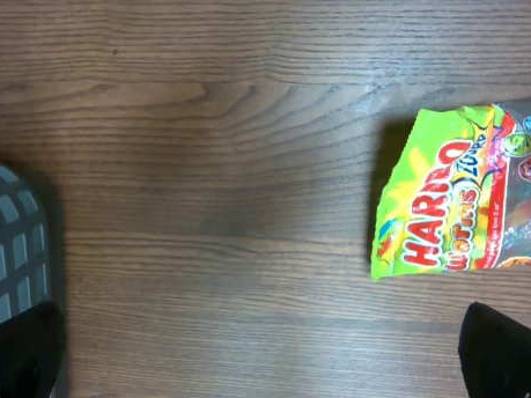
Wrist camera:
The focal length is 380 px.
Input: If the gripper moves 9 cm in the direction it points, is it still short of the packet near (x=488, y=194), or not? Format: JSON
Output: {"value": true}
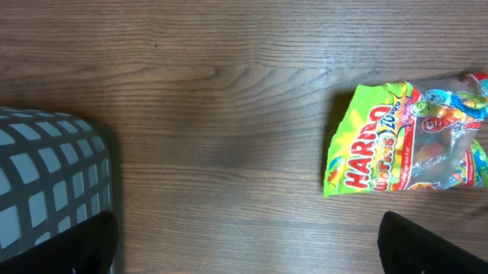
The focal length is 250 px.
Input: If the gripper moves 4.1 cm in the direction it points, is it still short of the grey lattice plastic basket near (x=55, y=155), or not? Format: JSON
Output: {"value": true}
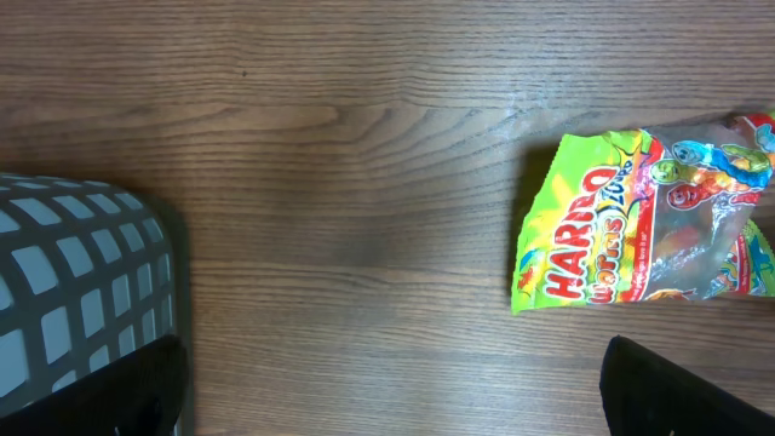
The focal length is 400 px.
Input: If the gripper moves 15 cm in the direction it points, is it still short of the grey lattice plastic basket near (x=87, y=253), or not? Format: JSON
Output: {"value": false}
